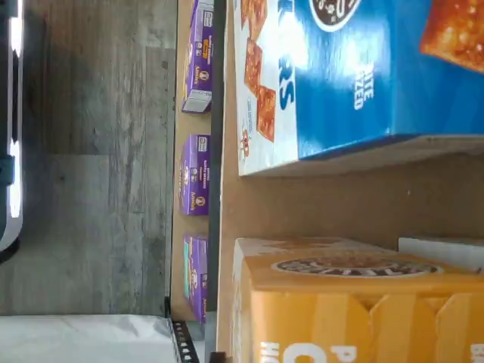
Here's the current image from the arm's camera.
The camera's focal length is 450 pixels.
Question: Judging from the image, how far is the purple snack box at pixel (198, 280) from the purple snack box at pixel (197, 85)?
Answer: 33.4 centimeters.

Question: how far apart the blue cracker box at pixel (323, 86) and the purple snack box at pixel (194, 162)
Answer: 62.0 centimeters.

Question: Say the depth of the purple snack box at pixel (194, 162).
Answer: 77.6 centimeters.

